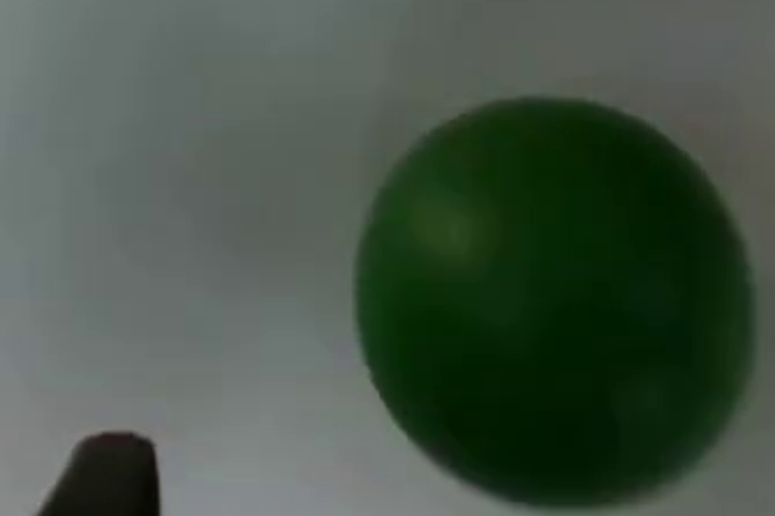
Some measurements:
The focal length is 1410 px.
Tell me how wide the green ball is. I need it in cm. Leave out the unit.
Answer:
4.2
How far off is the green ball from whoever took this picture? I need it in cm. Leave out the unit.
Answer:
14.1
